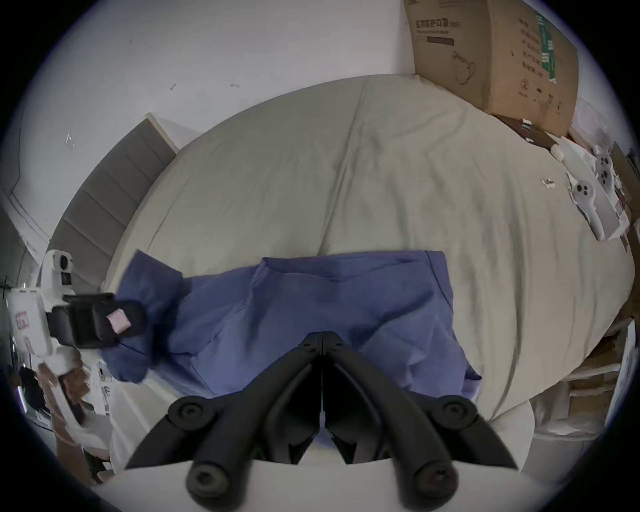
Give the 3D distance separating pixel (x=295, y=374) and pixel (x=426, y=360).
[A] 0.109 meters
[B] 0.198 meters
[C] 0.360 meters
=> A
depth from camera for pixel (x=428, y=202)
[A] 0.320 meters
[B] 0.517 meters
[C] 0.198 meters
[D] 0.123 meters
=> C
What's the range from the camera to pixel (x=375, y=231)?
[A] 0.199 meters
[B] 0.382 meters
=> A
